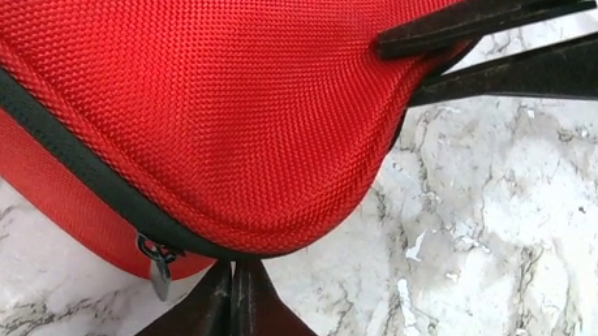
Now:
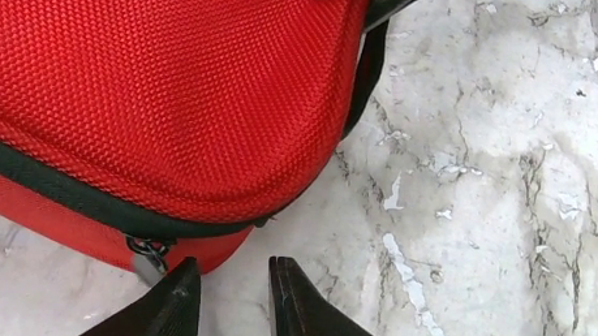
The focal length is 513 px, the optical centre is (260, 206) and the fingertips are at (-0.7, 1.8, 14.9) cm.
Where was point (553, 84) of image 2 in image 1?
[563, 194]
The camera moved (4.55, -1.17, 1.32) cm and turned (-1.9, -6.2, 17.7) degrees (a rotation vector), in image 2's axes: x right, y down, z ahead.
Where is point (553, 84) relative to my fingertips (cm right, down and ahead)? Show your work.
Match in image 1: (563, 194)
Lens distortion: small
Without the rotation = (563, 194) rotated by (1.9, 6.2, -17.7) degrees = (621, 68)
Parallax in x = 621 − 553 = 68 px
Pixels from centre = 621 − 260 = 361 px
Depth = (focal length × move right − pixels from centre × move ahead) ÷ parallax = (513 × 4.55 − 361 × 1.32) ÷ 68 = (2334.15 − 476.52) ÷ 68 = 1857.63 ÷ 68 = 27.3 cm
Right of the camera ≈ 15.8 cm
Down from the camera ≈ -6.6 cm
From the fingertips = (right, down, depth) − fingertips = (15.8, -6.6, 27.3) − (-0.7, 1.8, 14.9) = (16.5, -8.4, 12.4) cm
Between the fingers? no
